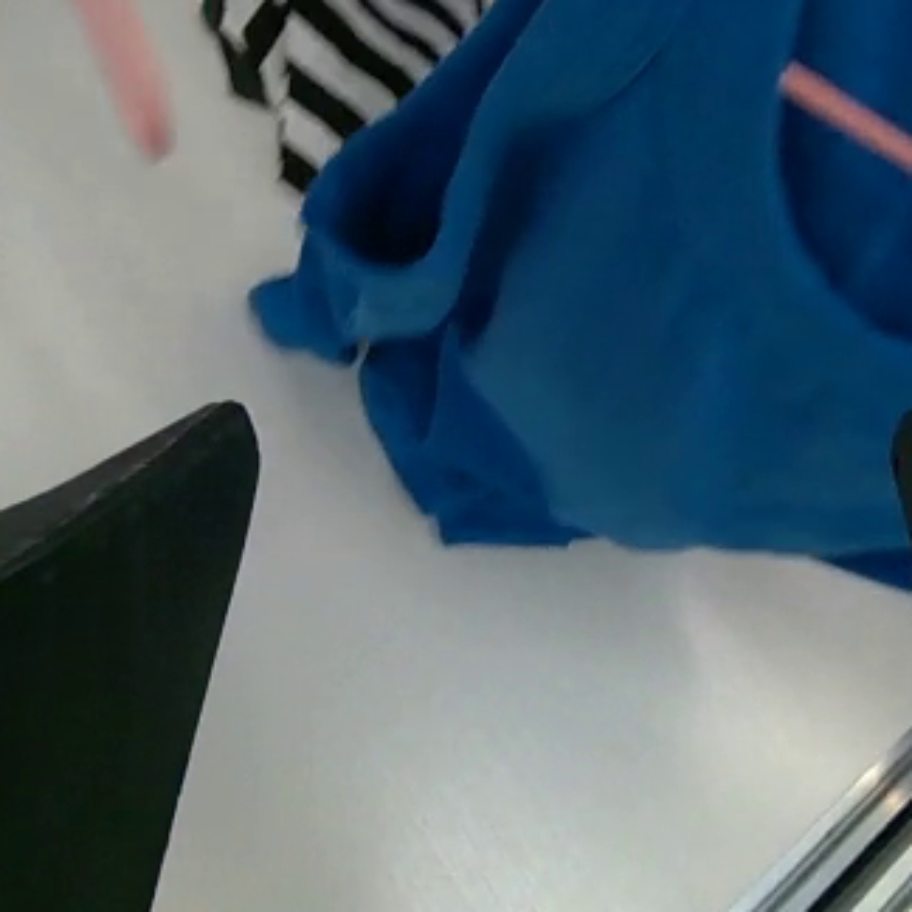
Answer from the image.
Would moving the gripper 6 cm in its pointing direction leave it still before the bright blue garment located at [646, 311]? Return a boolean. true
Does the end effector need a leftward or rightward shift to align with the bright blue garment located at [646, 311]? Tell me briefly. The bright blue garment located at [646, 311] lies to the gripper's right.
